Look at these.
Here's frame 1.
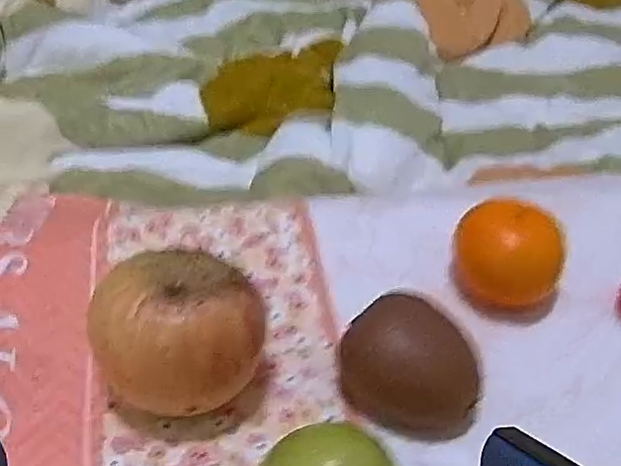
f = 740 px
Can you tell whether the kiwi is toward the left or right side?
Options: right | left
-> right
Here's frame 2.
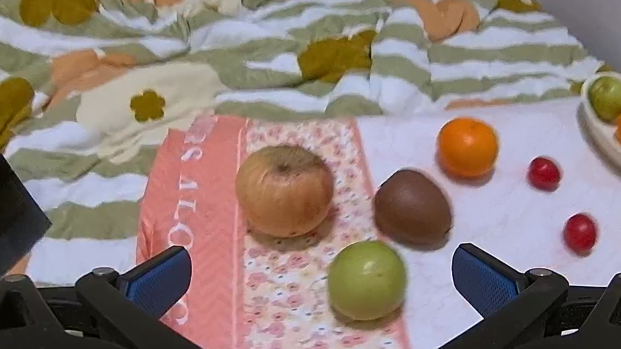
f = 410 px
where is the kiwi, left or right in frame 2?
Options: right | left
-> right
